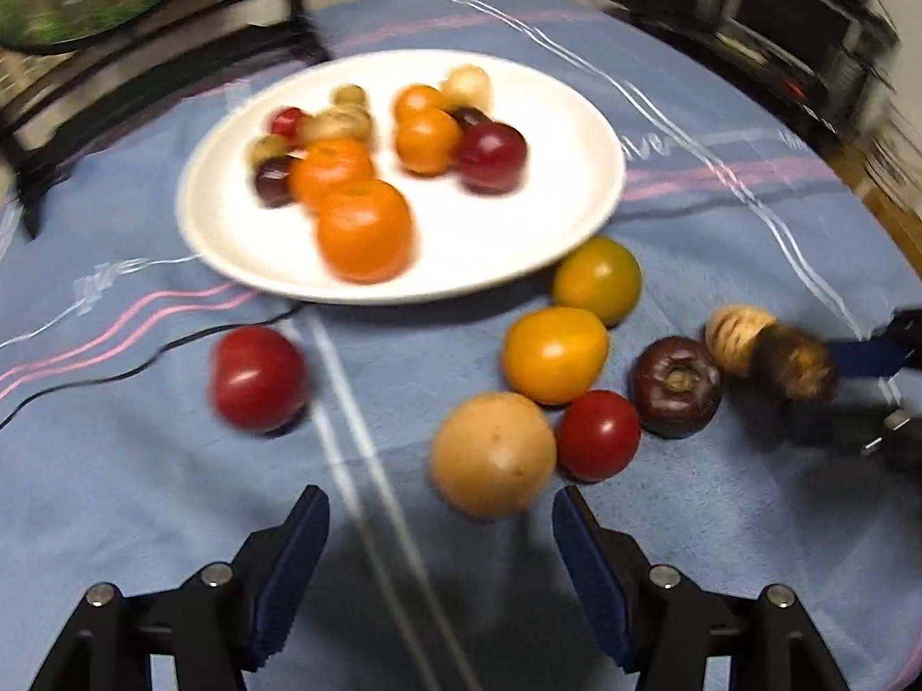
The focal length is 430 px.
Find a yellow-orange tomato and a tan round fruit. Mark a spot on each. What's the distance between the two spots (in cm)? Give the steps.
Yellow-orange tomato: at (553, 355), depth ≈ 14.5 cm
Tan round fruit: at (493, 454), depth ≈ 13.2 cm
Gap across the image ≈ 3.9 cm
Depth gap = 14.5 - 13.2 = 1.3 cm
Distance = √(gap across the image² + depth gap²) = √(3.9² + 1.3²) = 4.1 cm
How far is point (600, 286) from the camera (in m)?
0.16
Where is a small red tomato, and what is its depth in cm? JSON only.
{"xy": [599, 436], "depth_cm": 13.7}
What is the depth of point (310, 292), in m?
0.15
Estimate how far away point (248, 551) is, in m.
0.08
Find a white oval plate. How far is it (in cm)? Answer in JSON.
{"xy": [549, 218], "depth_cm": 20.4}
